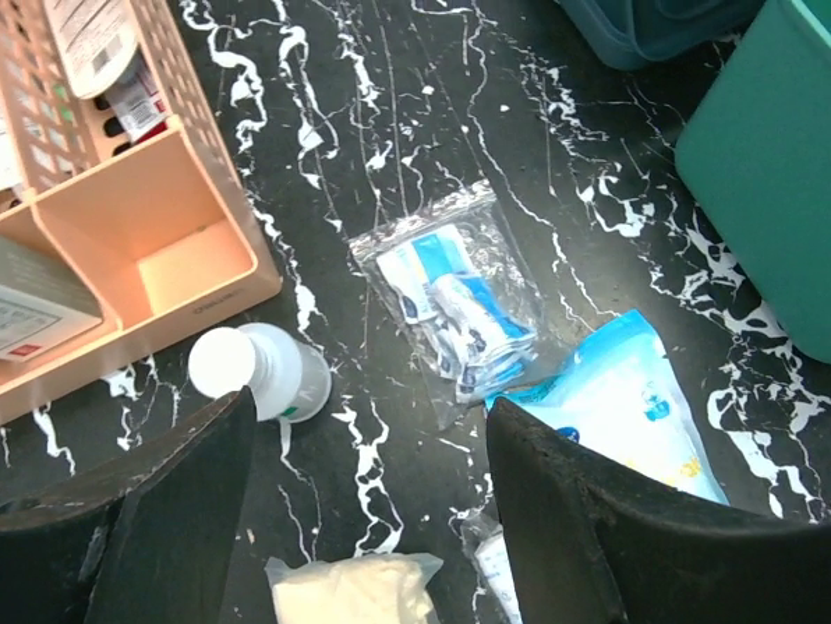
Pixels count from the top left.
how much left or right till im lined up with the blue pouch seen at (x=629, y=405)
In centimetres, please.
12.4 centimetres to the right
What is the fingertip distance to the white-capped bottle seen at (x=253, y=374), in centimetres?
approximately 8.2 centimetres
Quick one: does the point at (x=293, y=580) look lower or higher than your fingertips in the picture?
lower
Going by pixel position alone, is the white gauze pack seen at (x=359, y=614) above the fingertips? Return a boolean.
false
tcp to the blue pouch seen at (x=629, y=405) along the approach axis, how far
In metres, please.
approximately 0.063 metres
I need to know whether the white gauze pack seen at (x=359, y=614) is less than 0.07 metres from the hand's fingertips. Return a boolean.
false
